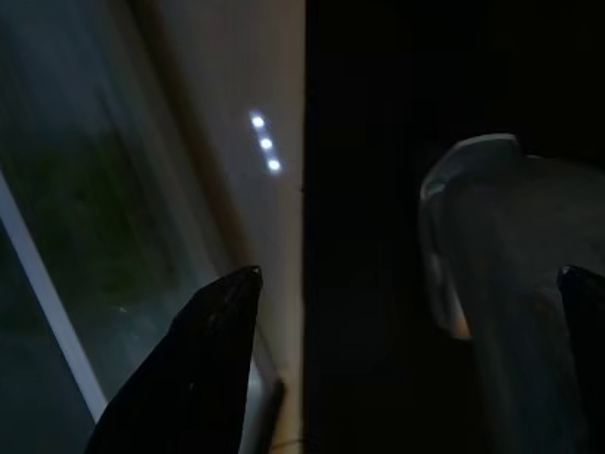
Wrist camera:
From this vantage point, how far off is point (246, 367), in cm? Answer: 10.5 cm.
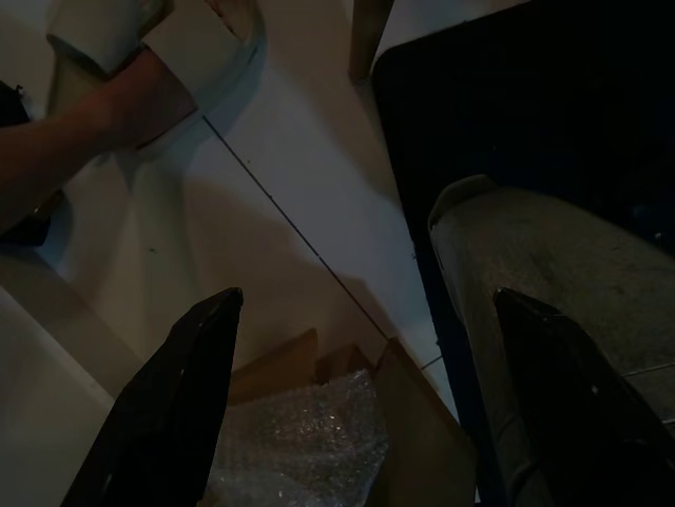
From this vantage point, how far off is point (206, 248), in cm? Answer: 61.1 cm.
